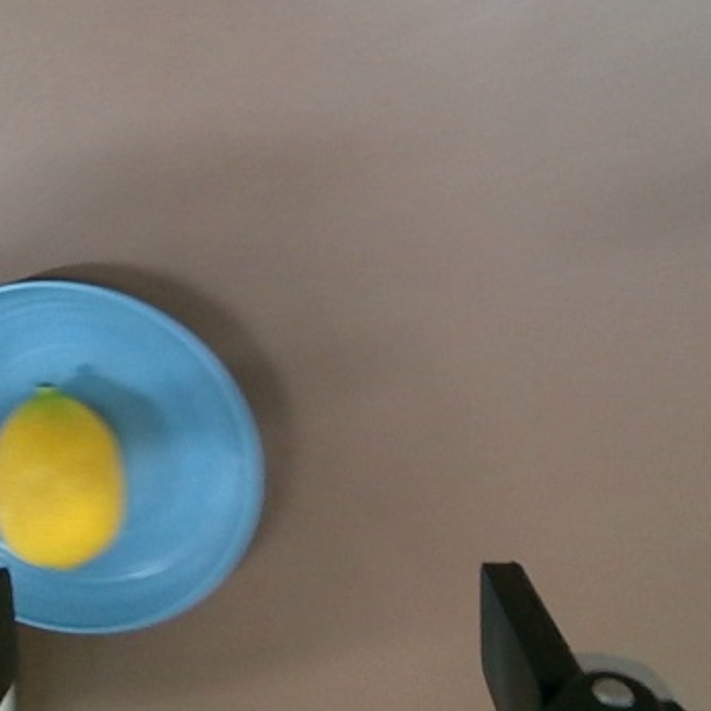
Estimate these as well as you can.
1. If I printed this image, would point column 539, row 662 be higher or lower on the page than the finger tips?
lower
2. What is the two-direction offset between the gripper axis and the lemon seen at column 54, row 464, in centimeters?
left: 10.1 cm, then down: 4.4 cm
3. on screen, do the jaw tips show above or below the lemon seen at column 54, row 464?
below
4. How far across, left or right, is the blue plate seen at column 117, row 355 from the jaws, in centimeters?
left: 8.0 cm
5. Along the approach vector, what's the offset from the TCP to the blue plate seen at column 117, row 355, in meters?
0.240 m
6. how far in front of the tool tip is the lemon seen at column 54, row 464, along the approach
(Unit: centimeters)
19.6 cm
